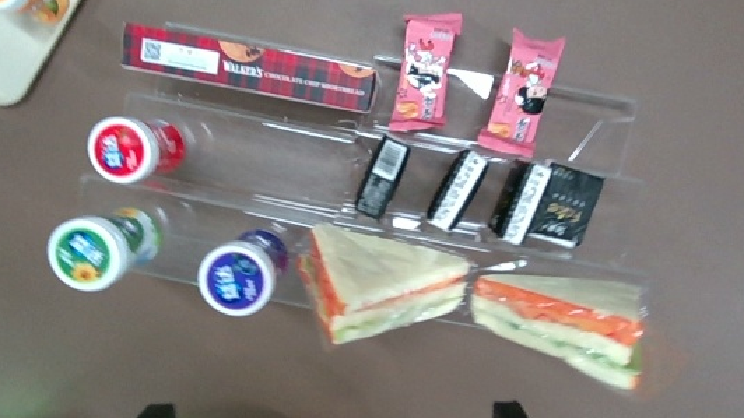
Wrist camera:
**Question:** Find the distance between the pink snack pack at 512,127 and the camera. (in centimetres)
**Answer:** 54 centimetres.

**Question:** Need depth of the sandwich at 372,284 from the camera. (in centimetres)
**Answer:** 40 centimetres.

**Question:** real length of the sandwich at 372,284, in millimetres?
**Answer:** 132 millimetres.

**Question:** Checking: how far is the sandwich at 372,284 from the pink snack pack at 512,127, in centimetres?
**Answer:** 25 centimetres.

